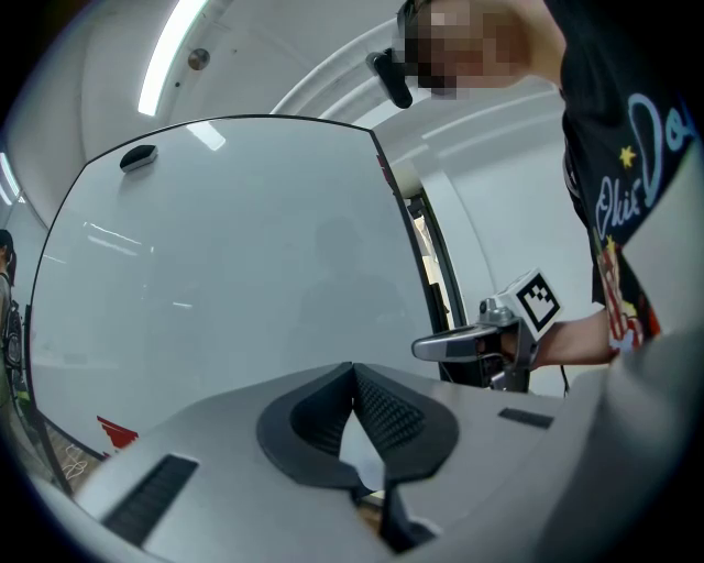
Question: I'd like the distance from the camera to pixel (485, 275). A rough figure will do. Spell it out.
Answer: forty-seven centimetres

Question: Quick one: depth of pixel (348, 165)? A rough figure will do. Spell it out.
Answer: thirty-seven centimetres

Question: Estimate the camera's range to pixel (215, 260). A rough figure will do. Spell it out.
Answer: twenty-three centimetres

Question: depth check: pixel (215, 323) beyond pixel (465, 300)?
Answer: nope

Question: Work out how far pixel (301, 305) is from the camera's viewpoint. A rough figure will do. Spell it out.
Answer: twenty-five centimetres

Question: i need the depth for pixel (344, 132)
A rough figure will do. Spell it out.
Answer: forty-two centimetres

Question: Between pixel (465, 300) and pixel (215, 323), how far is it? A rough figure will do. Spell it out.
Answer: sixty-six centimetres

Question: How far apart are pixel (348, 165) and pixel (344, 132) in real space, point to point? A rough figure will do. Spell it out.
Answer: eighteen centimetres

